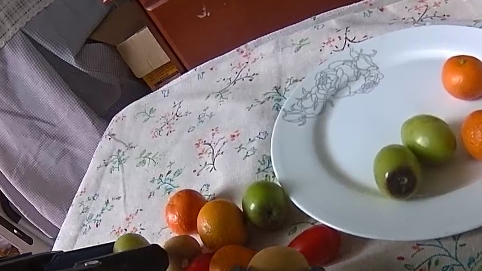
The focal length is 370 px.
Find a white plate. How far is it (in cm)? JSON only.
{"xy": [350, 107], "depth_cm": 27.2}
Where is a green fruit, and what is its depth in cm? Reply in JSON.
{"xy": [397, 170], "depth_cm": 18.2}
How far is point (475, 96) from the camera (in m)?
0.215
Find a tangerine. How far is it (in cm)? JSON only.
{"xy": [181, 210], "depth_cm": 25.4}
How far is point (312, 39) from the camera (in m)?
0.353
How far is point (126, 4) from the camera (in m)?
0.677
